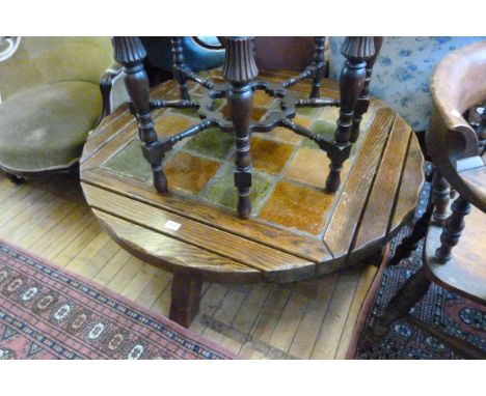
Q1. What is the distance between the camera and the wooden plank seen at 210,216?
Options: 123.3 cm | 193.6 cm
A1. 123.3 cm

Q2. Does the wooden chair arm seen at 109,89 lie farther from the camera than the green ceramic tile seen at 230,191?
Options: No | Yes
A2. Yes

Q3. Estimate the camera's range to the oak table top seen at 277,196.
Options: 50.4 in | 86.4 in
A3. 50.4 in

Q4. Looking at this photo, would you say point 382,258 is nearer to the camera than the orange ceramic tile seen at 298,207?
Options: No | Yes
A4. No

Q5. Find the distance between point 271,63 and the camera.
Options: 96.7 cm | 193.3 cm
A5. 193.3 cm

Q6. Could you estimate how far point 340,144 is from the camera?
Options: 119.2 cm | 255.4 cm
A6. 119.2 cm

